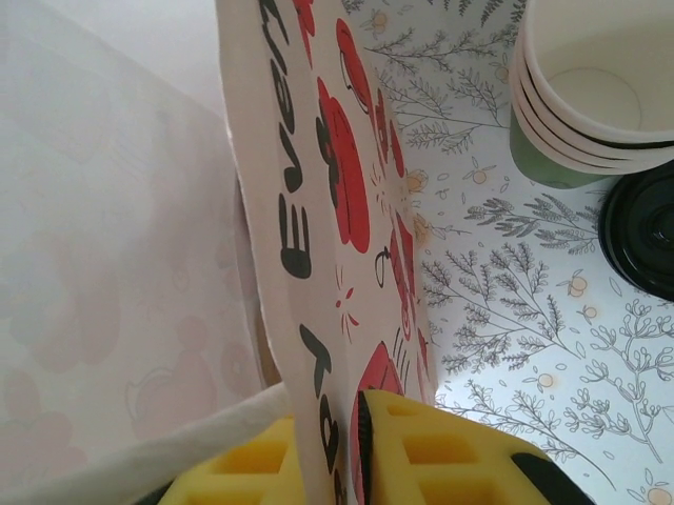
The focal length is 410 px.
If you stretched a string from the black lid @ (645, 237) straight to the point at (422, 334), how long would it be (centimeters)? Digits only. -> 14.9
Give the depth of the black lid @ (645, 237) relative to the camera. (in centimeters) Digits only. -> 25.0
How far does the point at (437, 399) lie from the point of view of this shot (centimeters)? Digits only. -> 29.9
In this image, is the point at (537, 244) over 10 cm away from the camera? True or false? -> True.
